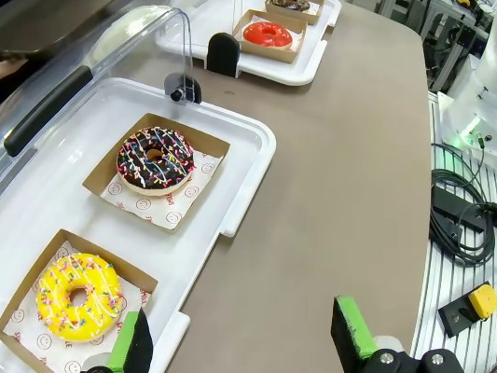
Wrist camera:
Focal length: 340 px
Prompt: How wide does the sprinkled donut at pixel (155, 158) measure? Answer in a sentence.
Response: That'd be about 0.090m.

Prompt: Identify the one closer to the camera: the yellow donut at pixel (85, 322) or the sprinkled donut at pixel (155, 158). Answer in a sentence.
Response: The yellow donut is closer.

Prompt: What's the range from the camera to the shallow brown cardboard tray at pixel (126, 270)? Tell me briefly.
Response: 0.334m.

